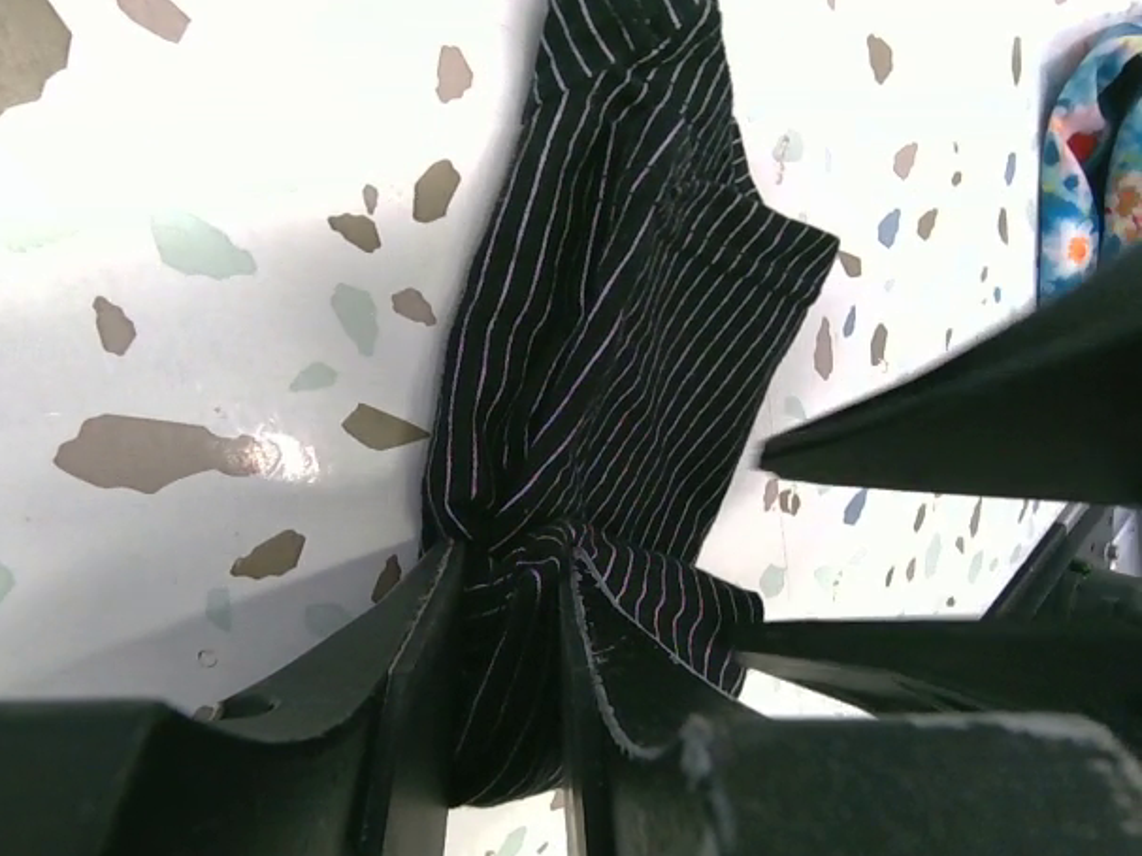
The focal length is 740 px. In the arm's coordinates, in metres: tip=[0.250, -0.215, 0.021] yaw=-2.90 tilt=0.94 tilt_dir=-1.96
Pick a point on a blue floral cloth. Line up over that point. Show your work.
Blue floral cloth: pixel (1090, 212)
Where the gripper would land: (510, 560)
Error right in the picture ~ 0.354 m
Error up in the picture ~ 0.109 m
Picture right, in the arm's axes = (cos(yaw), sin(yaw)) = (cos(-2.90), sin(-2.90)) = (-0.971, -0.239)
Picture up, in the arm's axes = (-sin(yaw), cos(yaw)) = (0.239, -0.971)
Move = error right * picture right + error up * picture up = 0.354 * (-0.971, -0.239) + 0.109 * (0.239, -0.971) = (-0.318, -0.190) m
Target = tip + move = (0.250, -0.215) + (-0.318, -0.190) = (-0.068, -0.405) m
Length of the move = sqrt((-0.318)**2 + (-0.190)**2) = 0.370 m
Already lined up (within 0.02 m)? 0.370 >= 0.02, so no
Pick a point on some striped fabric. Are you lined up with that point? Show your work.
Striped fabric: pixel (637, 300)
Where the gripper would land: (510, 560)
Error right in the picture ~ 0.031 m
Error up in the picture ~ 0.053 m
Picture right, in the arm's axes = (cos(yaw), sin(yaw)) = (cos(-2.90), sin(-2.90)) = (-0.971, -0.239)
Picture up, in the arm's axes = (-sin(yaw), cos(yaw)) = (0.239, -0.971)
Move = error right * picture right + error up * picture up = 0.031 * (-0.971, -0.239) + 0.053 * (0.239, -0.971) = (-0.017, -0.059) m
Target = tip + move = (0.250, -0.215) + (-0.017, -0.059) = (0.233, -0.274) m
Length of the move = sqrt((-0.017)**2 + (-0.059)**2) = 0.061 m
Lined up (within 0.02 m)? 0.061 >= 0.02, so no
